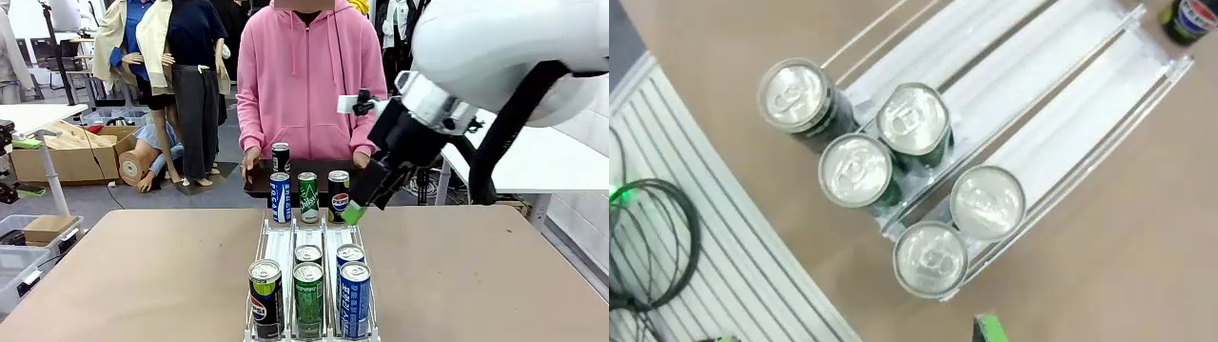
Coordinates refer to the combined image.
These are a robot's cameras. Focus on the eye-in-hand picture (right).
Operator: What's the can tops at column 855, row 168's width? Use cm. Format: JSON
Robot: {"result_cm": 5.4}
Operator: Distance from the ribbed panel at column 700, row 250 to the can tops at column 855, row 168? Use cm. Format: JSON
Robot: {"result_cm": 43.5}
